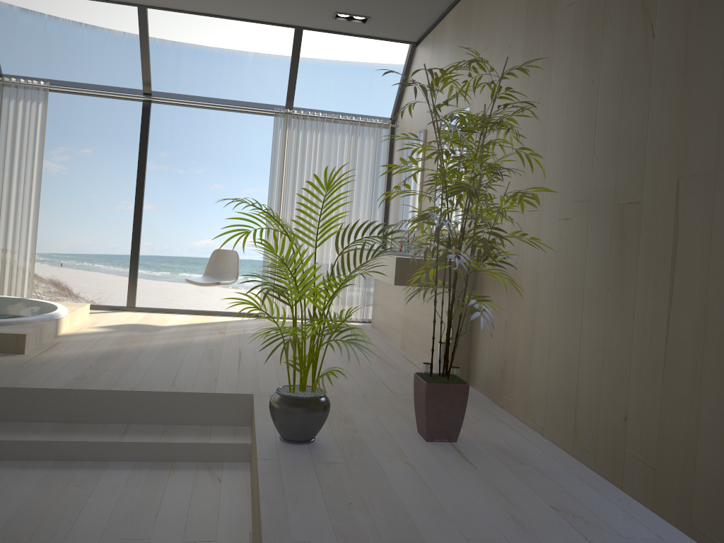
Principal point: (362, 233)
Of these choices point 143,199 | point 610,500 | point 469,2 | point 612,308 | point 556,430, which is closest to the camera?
point 610,500

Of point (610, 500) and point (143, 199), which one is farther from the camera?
point (143, 199)

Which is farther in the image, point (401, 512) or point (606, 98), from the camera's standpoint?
point (606, 98)

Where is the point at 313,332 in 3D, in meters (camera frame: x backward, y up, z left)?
(-2.59, -0.41, 0.20)

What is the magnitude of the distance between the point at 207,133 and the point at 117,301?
189 inches

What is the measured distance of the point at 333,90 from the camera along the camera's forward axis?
54.3 feet

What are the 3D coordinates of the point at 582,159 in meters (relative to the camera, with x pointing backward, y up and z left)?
(-2.82, 0.34, -1.00)

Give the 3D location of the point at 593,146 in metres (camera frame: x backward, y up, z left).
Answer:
(-2.74, 0.38, -1.01)

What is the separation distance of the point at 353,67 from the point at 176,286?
24.1 ft

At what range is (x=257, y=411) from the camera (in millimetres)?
3020

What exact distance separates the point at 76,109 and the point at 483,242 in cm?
1481

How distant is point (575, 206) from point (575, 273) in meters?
0.31

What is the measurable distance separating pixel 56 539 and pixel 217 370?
1.65 metres

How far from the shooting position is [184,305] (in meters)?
16.1

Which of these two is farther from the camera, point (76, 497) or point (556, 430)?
point (556, 430)

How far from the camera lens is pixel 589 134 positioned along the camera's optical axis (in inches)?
110

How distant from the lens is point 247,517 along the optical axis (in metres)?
2.48

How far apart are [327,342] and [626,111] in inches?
60.5

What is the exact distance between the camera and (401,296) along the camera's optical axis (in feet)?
17.2

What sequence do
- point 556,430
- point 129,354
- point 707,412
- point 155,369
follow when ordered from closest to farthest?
point 707,412 → point 556,430 → point 155,369 → point 129,354

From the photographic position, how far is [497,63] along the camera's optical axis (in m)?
3.90

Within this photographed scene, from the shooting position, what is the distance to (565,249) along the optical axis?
291 centimetres

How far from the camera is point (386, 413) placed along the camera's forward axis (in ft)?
10.4
